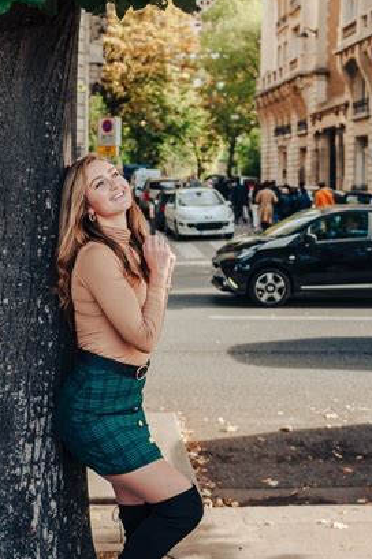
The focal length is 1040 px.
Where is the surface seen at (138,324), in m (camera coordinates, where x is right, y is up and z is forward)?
(-0.15, -0.14, 3.32)

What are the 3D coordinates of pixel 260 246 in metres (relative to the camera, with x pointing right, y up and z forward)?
(1.07, 0.47, 14.91)

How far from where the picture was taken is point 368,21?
4063 centimetres

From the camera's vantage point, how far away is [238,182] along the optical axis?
44.4 metres

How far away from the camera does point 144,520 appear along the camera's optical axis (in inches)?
136

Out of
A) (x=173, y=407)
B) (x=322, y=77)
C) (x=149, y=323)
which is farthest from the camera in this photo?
(x=322, y=77)

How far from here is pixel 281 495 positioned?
6164 millimetres

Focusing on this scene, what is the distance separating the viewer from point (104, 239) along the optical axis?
346cm

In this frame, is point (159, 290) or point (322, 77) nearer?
point (159, 290)

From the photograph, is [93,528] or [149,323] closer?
[149,323]

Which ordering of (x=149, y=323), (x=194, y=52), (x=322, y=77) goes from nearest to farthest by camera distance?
1. (x=149, y=323)
2. (x=194, y=52)
3. (x=322, y=77)

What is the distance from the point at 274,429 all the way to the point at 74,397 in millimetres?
4592

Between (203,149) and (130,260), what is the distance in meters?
75.2

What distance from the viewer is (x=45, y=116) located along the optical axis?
11.2 ft

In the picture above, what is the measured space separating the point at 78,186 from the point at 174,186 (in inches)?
1557

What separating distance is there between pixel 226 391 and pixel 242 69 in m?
63.1

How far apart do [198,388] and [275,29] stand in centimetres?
5647

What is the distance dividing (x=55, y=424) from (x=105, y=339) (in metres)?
0.37

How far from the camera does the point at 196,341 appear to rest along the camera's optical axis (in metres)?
11.8

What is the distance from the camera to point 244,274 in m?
14.8

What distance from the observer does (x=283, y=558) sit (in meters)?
4.78

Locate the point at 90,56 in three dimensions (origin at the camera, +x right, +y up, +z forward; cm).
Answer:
(-269, 631, 2909)

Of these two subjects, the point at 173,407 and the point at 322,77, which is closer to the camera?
the point at 173,407
